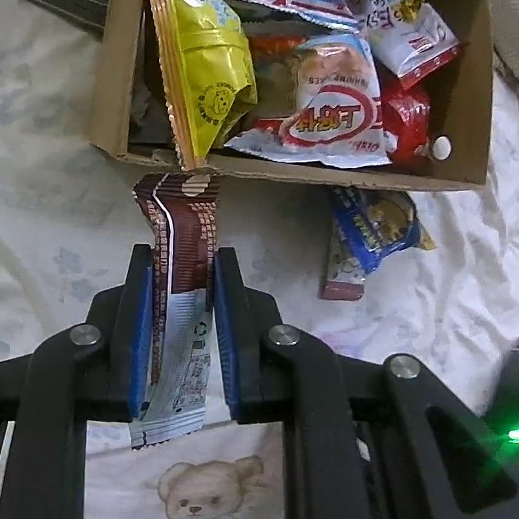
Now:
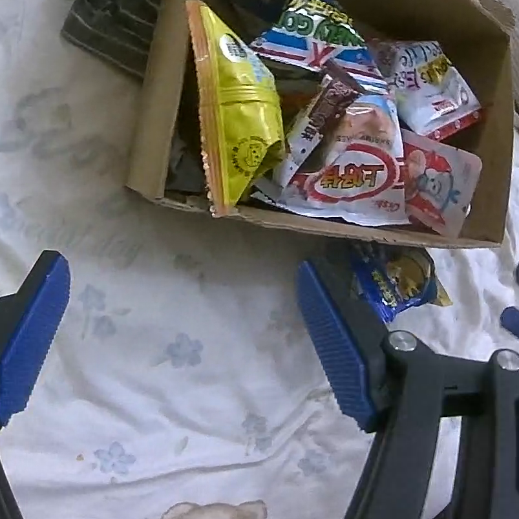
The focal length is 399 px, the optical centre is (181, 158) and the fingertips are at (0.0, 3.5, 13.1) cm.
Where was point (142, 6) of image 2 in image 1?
out of view
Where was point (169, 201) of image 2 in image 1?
[133, 156]
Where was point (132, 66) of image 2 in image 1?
[91, 19]
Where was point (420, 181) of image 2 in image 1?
[398, 121]
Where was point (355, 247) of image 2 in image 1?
[335, 192]
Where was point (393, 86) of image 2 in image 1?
[366, 25]
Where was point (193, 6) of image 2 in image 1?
out of view
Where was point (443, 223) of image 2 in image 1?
[423, 163]
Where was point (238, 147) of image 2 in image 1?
[204, 95]
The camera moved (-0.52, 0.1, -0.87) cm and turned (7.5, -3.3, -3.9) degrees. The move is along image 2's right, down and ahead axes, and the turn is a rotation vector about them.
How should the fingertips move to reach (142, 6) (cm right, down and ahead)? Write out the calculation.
In image 1: out of view, so can't triangulate
Depth ≈ 26.6 cm
Right of the camera ≈ -2.8 cm
Down from the camera ≈ -10.7 cm
From the fingertips = (right, down, depth) - fingertips = (-2.8, -10.7, 26.6) - (0.0, 3.5, 13.1) = (-2.8, -14.2, 13.5) cm
Would closing now pinch that exact spot? no
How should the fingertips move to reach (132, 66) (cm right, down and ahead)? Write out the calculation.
In image 1: (91, 19)
Lens distortion: small
With the camera's turn undone = (91, 19) rotated by (-7.5, 3.3, 3.9) degrees = (125, 72)
Parallax in x = 125 - 132 = -7 px, too small to triangulate
Depth ≈ 27.8 cm
Right of the camera ≈ -3.5 cm
Down from the camera ≈ -6.6 cm
From the fingertips = (right, down, depth) - fingertips = (-3.5, -6.6, 27.8) - (0.0, 3.5, 13.1) = (-3.5, -10.1, 14.7) cm
Would closing now pinch that exact spot? no
